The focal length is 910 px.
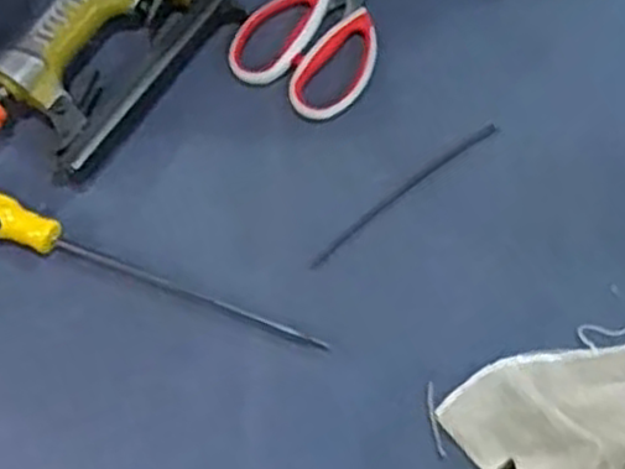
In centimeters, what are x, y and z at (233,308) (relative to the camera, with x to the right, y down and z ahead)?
(-5.2, 4.9, 60.1)

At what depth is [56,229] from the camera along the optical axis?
0.61 metres

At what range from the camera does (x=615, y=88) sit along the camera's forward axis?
648 mm

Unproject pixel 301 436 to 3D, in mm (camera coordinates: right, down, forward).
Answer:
(-7, 128, 574)

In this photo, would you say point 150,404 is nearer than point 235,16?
Yes

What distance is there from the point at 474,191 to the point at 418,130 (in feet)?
0.19

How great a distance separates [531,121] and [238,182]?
0.21 metres

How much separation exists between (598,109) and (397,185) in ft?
0.51

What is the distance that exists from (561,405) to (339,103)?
0.836 ft

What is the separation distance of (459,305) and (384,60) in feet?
0.61

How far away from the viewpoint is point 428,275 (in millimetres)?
606

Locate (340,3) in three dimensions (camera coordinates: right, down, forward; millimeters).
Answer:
(21, -169, 667)

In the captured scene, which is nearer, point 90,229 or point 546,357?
point 546,357

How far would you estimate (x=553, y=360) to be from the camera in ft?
1.87

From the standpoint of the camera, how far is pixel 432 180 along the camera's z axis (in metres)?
0.63

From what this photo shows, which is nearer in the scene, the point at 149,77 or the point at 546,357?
the point at 546,357

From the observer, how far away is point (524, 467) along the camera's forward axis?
528 millimetres

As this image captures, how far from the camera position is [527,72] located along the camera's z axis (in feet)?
2.13

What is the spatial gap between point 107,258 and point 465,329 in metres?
0.24

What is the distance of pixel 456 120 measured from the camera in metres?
0.64

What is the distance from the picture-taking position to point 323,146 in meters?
0.64
